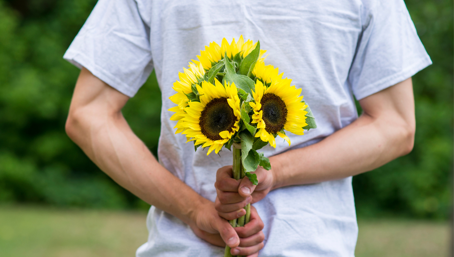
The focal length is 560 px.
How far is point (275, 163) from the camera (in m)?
1.03
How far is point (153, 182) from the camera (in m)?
1.08
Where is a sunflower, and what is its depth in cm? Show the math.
Location: (212, 115)
Opposite edges: (200, 143), (225, 84)
Size in the image = √((225 - 200)² + (143 - 84)²) = 64 px
Real size ≈ 10.3 cm
Depth = focal length × real size / size in the image = 560 × 10.3 / 64 = 90.1 cm
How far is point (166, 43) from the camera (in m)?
1.08
